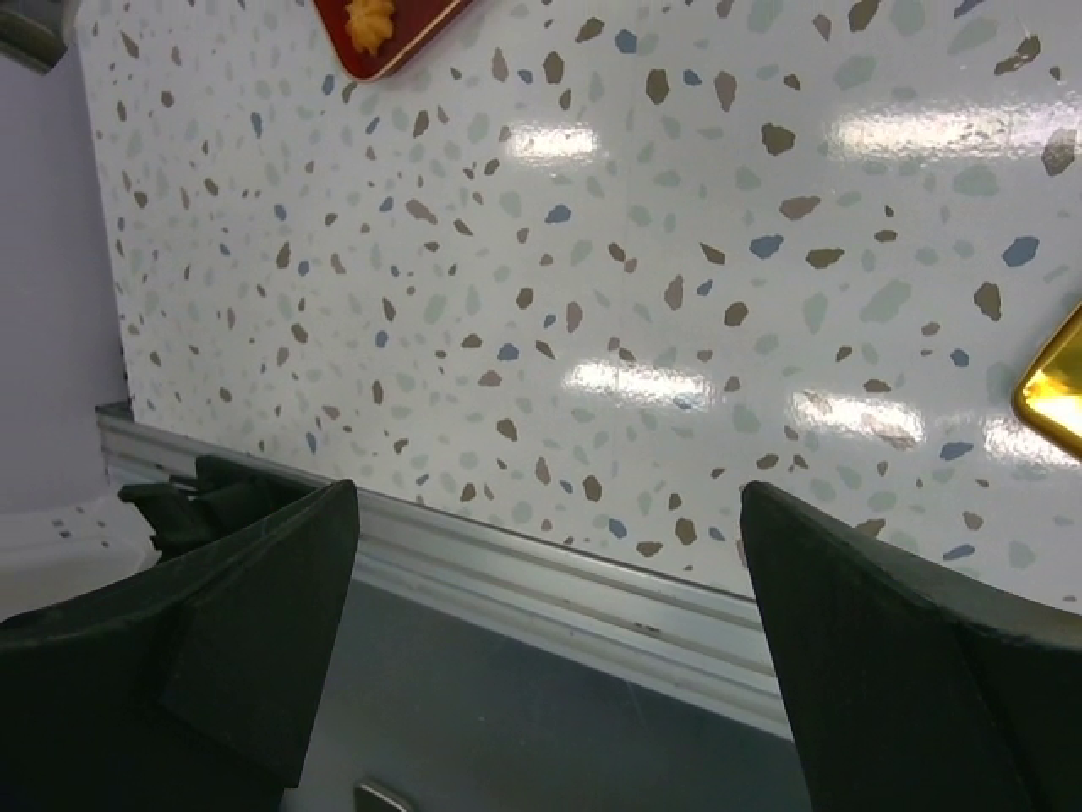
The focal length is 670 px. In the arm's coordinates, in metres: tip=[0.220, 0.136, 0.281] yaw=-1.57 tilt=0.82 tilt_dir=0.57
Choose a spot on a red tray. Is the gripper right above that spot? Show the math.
Red tray: at (396, 49)
Going straight down, the gripper lands at: (792, 359)
Offset right in the image ≈ -0.278 m
Offset up in the image ≈ 0.200 m
Image right, in the arm's axes = (cos(yaw), sin(yaw)) = (cos(-1.57), sin(-1.57)) = (0.001, -1.000)
Image up, in the arm's axes = (-sin(yaw), cos(yaw)) = (1.000, 0.001)
Move = offset right × image right + offset up × image up = -0.278 × (0.001, -1.000) + 0.200 × (1.000, 0.001) = (0.200, 0.278) m
Goal = tip + move = (0.220, 0.136) + (0.200, 0.278) = (0.420, 0.414) m
Distance to move = √(0.200² + 0.278²) = 0.342 m
Lined up (within 0.02 m)? 0.342 ≥ 0.02, so no
